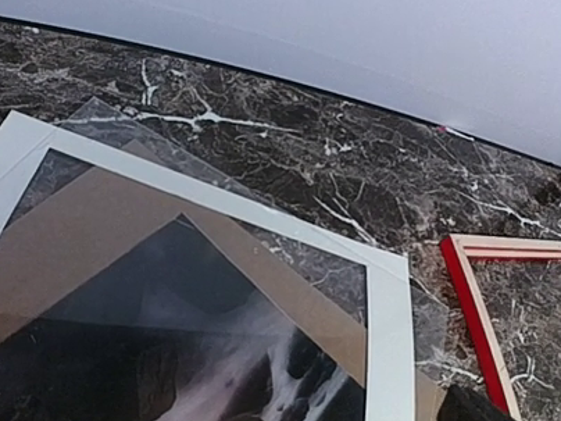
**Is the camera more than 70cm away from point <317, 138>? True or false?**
false

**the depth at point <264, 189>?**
The camera sees point <264, 189> at a depth of 44.8cm.

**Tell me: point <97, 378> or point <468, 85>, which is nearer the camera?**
From the camera's viewpoint, the closer of point <97, 378> and point <468, 85> is point <97, 378>.

